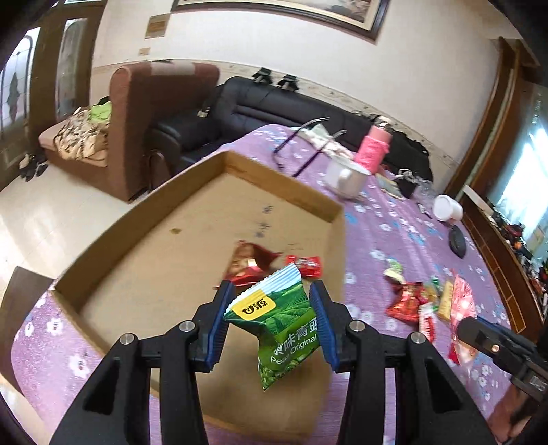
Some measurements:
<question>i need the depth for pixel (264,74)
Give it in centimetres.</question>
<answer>132.0 centimetres.</answer>
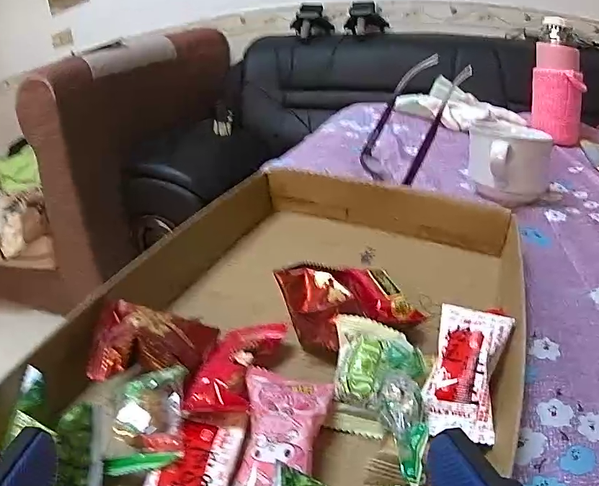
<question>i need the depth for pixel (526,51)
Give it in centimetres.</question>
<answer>136.8 centimetres.</answer>
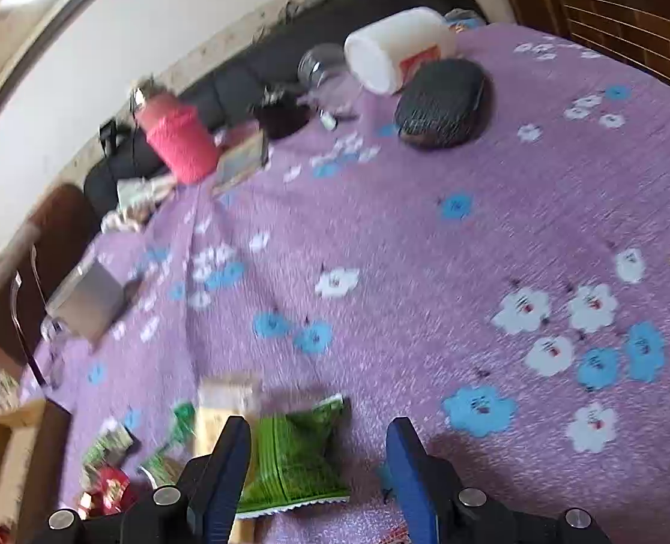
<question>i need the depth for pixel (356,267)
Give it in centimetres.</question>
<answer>22.5 centimetres.</answer>
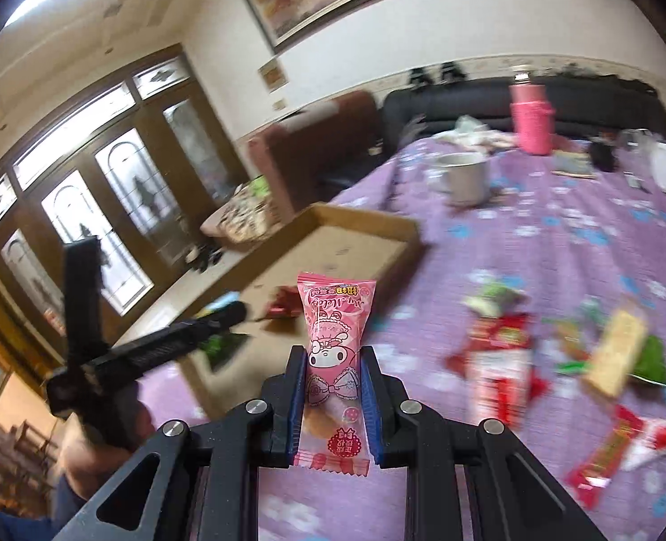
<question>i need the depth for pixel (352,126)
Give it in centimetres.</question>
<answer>160.1 centimetres.</answer>
